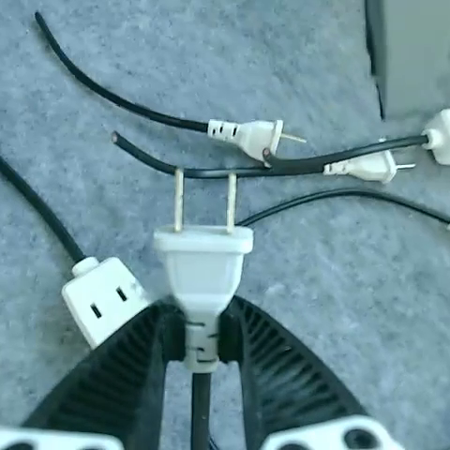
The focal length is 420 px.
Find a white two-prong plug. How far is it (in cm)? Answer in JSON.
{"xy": [376, 166], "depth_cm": 23.9}
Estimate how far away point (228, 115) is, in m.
0.25
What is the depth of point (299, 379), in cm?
9.3
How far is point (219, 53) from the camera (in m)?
0.26
